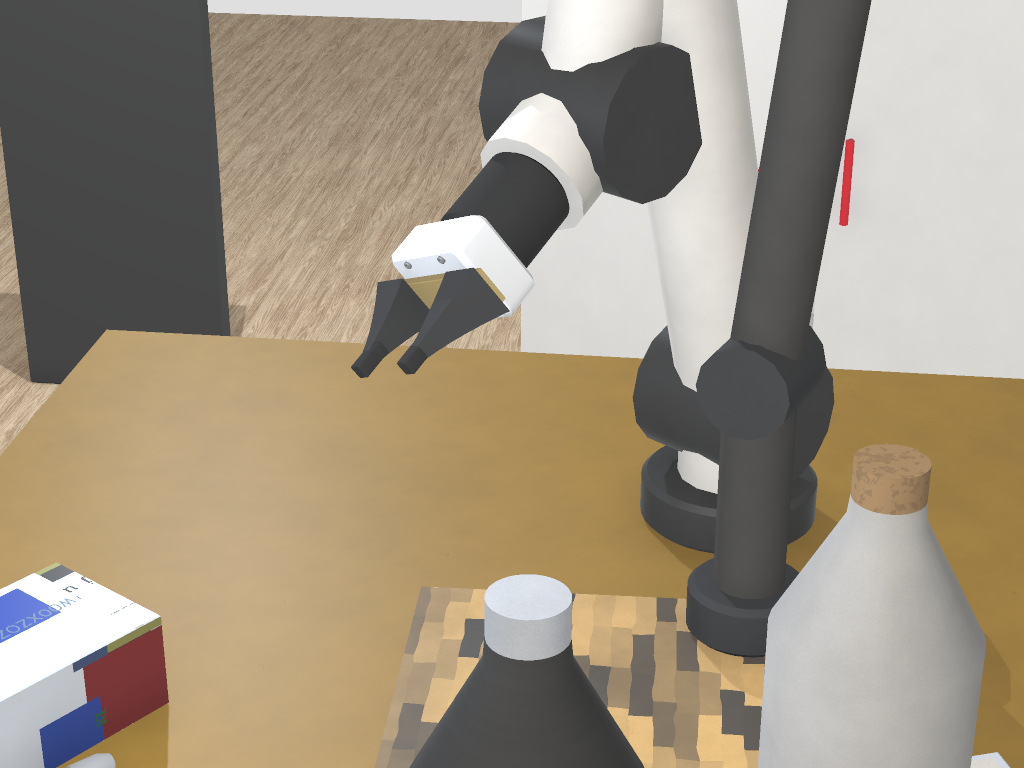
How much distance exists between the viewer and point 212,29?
5274 millimetres

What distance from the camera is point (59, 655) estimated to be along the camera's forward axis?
1045 millimetres

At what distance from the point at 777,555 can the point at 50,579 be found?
44.7 cm

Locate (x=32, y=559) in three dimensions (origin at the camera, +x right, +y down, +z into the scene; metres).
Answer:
(-0.330, 0.121, 1.266)

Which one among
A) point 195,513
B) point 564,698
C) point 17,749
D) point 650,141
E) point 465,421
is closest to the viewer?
point 564,698

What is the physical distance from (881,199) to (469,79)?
2645mm

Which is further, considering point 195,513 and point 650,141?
point 195,513

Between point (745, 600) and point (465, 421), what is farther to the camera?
point (465, 421)

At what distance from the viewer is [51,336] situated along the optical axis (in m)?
3.036

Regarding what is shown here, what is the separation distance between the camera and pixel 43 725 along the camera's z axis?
1035 millimetres

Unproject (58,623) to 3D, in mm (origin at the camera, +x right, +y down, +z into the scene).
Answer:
(-265, 140, 1075)

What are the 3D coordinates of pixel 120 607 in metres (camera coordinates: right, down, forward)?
(-0.232, 0.133, 1.092)

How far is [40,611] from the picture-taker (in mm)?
1087

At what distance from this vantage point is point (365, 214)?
12.607ft

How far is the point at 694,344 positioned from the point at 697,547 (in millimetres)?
148

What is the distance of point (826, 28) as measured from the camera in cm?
98.9

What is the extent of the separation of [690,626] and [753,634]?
47 millimetres

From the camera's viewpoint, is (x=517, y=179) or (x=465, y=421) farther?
(x=465, y=421)

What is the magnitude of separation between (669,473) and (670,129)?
29.7 cm

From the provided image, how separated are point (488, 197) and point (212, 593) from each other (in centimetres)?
35.2

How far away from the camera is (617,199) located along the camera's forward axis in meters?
2.281

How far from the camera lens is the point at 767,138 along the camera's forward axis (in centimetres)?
103.7

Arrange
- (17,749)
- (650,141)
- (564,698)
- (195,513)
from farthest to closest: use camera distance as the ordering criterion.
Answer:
(195,513)
(650,141)
(17,749)
(564,698)
